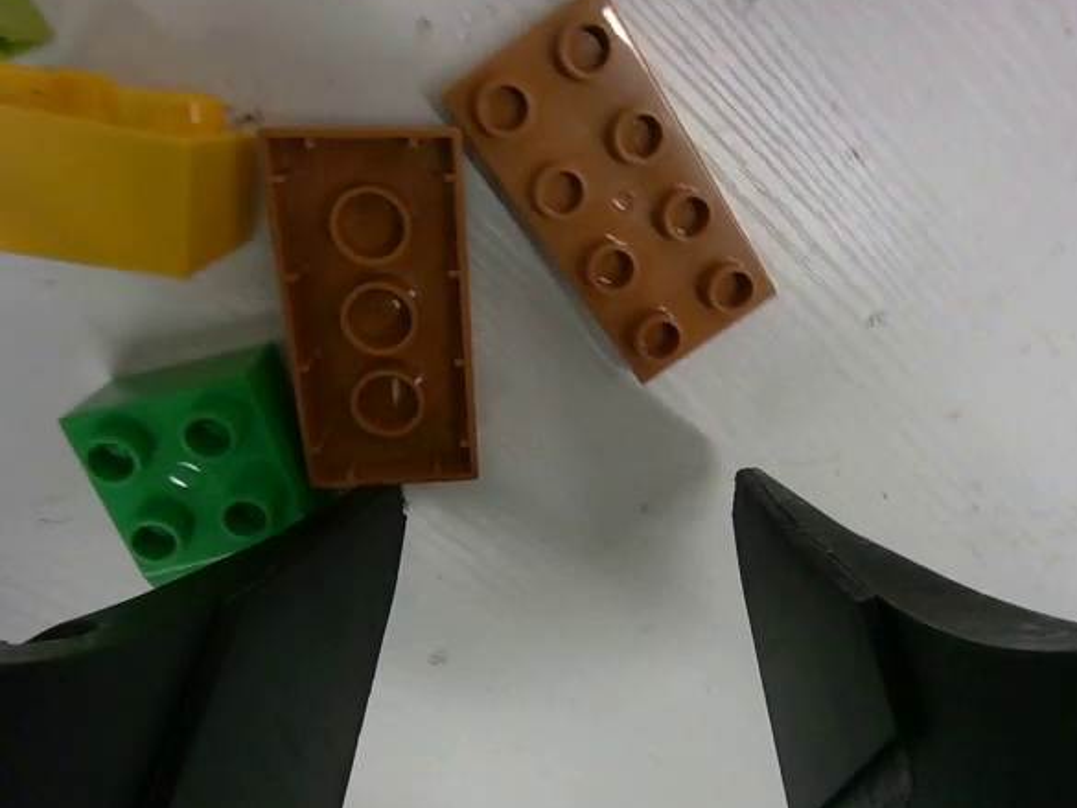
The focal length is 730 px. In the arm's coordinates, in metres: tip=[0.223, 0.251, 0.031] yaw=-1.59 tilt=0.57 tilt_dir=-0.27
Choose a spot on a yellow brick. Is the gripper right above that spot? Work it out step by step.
Yellow brick: at (120, 177)
Where the gripper would land: (563, 472)
Error right in the picture ≈ -0.061 m
Error up in the picture ≈ 0.064 m
Picture right, in the arm's axes = (cos(yaw), sin(yaw)) = (cos(-1.59), sin(-1.59)) = (-0.019, -1.000)
Picture up, in the arm's axes = (-sin(yaw), cos(yaw)) = (1.000, -0.019)
Move = error right × picture right + error up × picture up = -0.061 × (-0.019, -1.000) + 0.064 × (1.000, -0.019) = (0.065, 0.060) m
Goal = tip + move = (0.223, 0.251) + (0.065, 0.060) = (0.288, 0.311) m
Distance to move = √(0.065² + 0.060²) = 0.088 m
Lined up (within 0.02 m)? 0.088 ≥ 0.02, so no
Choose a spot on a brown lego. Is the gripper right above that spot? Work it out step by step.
Brown lego: at (365, 199)
Where the gripper would land: (563, 472)
Error right in the picture ≈ -0.033 m
Error up in the picture ≈ 0.058 m
Picture right, in the arm's axes = (cos(yaw), sin(yaw)) = (cos(-1.59), sin(-1.59)) = (-0.019, -1.000)
Picture up, in the arm's axes = (-sin(yaw), cos(yaw)) = (1.000, -0.019)
Move = error right × picture right + error up × picture up = -0.033 × (-0.019, -1.000) + 0.058 × (1.000, -0.019) = (0.059, 0.032) m
Goal = tip + move = (0.223, 0.251) + (0.059, 0.032) = (0.282, 0.283) m
Distance to move = √(0.059² + 0.032²) = 0.067 m
Lined up (within 0.02 m)? 0.067 ≥ 0.02, so no
